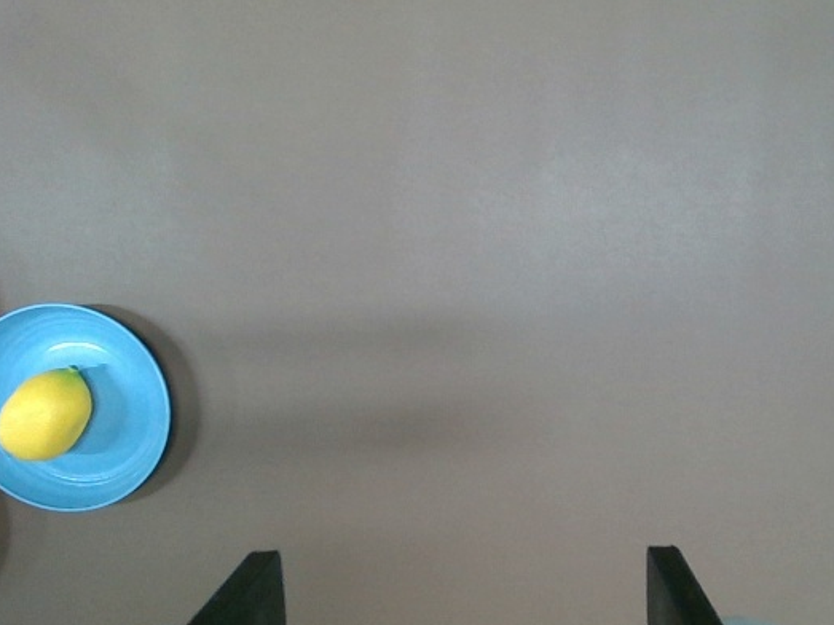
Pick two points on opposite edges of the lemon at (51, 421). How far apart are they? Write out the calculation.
True span ≈ 6.5 cm
Endpoints: (18, 387), (73, 443)
Span in the image = sqrt((73 - 18)^2 + (443 - 387)^2) = 78 px
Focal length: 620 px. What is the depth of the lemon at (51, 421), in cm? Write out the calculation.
Distance = focal length * true span / span in the image = 620 * 6.5 / 78 = 51.7 cm
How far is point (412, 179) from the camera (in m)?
0.571
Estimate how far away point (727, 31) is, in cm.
55.2
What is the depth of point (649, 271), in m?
0.579
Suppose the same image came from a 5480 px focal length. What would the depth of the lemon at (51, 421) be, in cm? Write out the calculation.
Distance = focal length * true span / span in the image = 5480 * 6.5 / 78 = 456.7 cm
